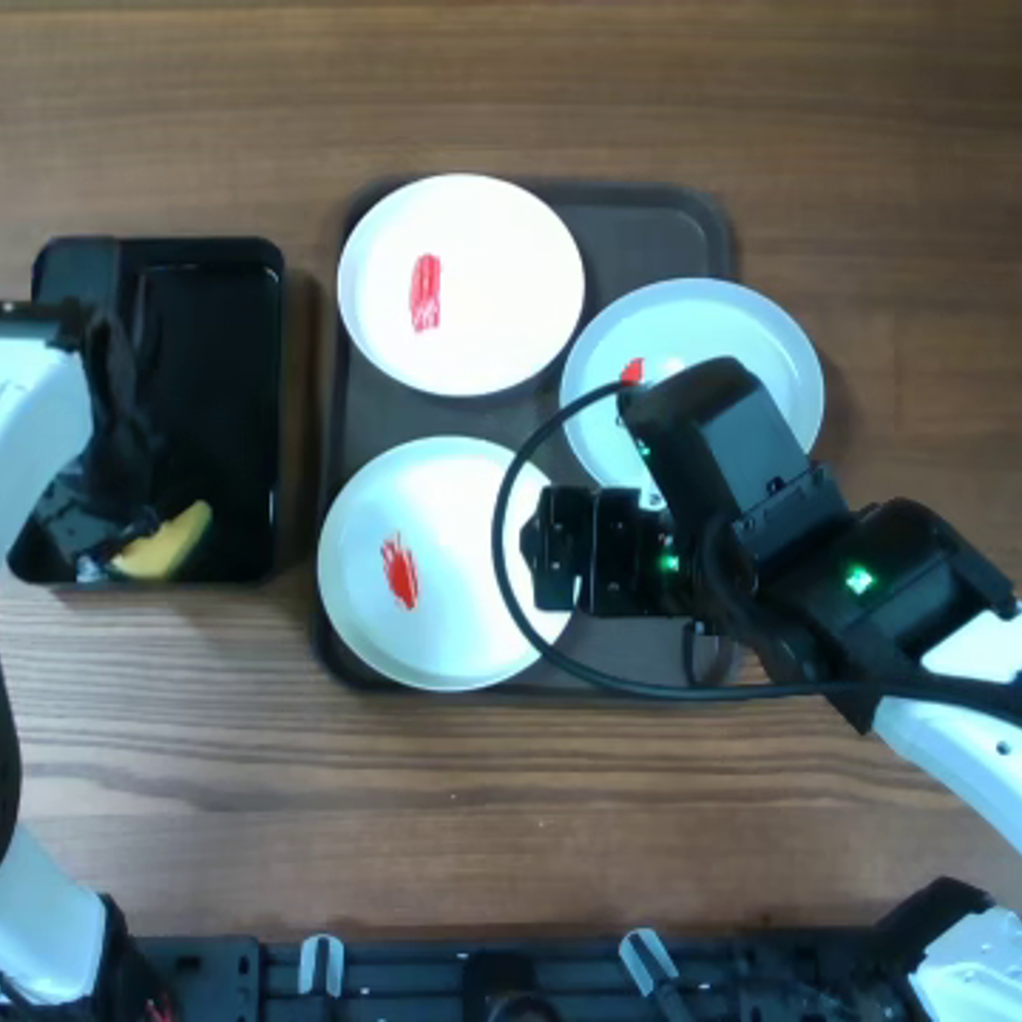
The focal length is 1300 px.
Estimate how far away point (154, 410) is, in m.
0.82
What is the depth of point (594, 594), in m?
0.66
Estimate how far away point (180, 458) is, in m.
0.81
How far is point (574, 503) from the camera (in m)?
0.67
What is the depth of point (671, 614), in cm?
67.1
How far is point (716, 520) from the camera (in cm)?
56.6
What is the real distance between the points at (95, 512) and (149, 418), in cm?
7.2
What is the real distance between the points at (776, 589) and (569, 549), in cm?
16.6
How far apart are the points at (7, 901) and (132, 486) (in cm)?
27.6
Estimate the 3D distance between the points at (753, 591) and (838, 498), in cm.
5.4
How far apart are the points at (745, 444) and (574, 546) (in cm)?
15.3
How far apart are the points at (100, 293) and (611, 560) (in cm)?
31.4
